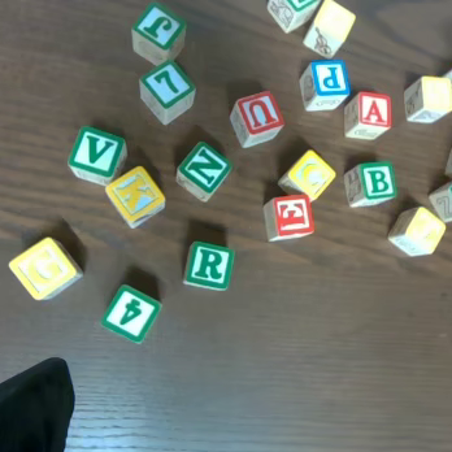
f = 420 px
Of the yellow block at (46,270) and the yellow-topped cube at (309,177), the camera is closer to the yellow block.
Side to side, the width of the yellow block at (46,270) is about 3.2 cm.
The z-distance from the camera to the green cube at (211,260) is 29.9 cm.
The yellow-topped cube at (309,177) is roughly 3.5 cm across.
